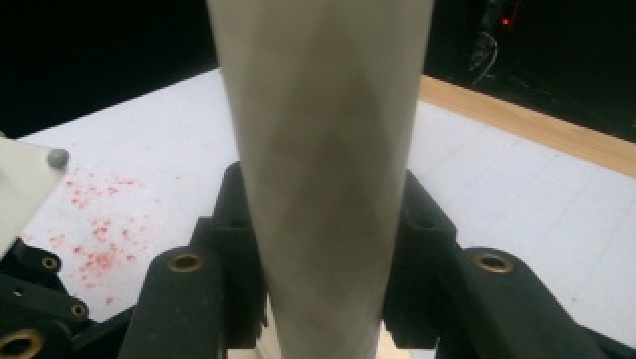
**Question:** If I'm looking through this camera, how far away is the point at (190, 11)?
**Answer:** 44.0 inches.

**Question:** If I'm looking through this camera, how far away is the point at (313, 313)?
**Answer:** 3.0 inches.

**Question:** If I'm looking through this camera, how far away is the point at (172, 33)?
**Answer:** 43.0 inches.

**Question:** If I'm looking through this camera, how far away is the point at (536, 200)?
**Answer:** 12.8 inches.

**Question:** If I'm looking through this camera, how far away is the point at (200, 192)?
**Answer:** 12.3 inches.

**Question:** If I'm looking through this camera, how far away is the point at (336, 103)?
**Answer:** 2.0 inches.

